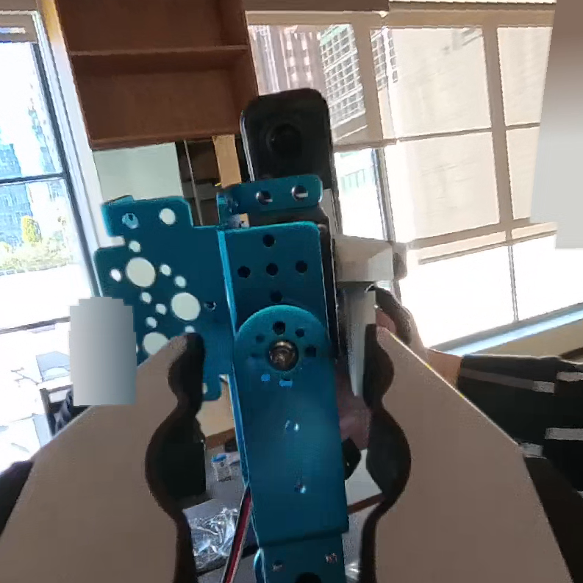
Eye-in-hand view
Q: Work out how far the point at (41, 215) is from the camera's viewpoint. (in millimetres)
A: 3471 mm
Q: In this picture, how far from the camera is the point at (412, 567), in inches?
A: 2.8 in
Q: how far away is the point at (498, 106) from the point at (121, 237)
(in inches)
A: 209.7 in
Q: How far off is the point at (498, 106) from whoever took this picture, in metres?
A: 5.022 m
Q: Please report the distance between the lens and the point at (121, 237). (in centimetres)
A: 15.3 cm
